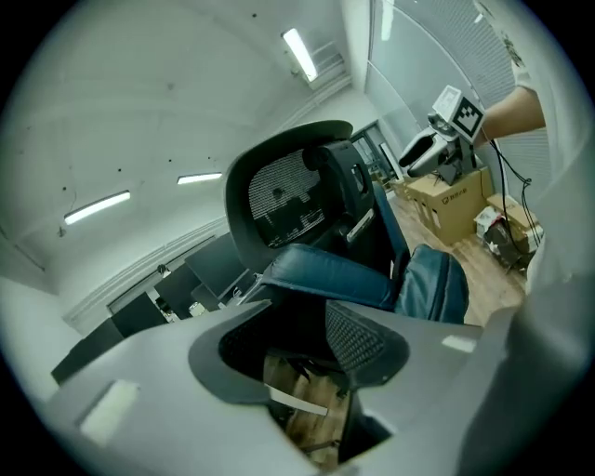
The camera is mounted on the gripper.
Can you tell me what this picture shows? It's a fisheye view of an office-like room with a dark mesh-and-blue-cushioned object in the middle, cardboard boxes on a wooden floor, and a person's arm beside a handheld device.
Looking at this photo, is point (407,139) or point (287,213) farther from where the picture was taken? Point (407,139).
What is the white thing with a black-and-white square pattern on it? A cube-shaped marker
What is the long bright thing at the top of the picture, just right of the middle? It's a ceiling light.
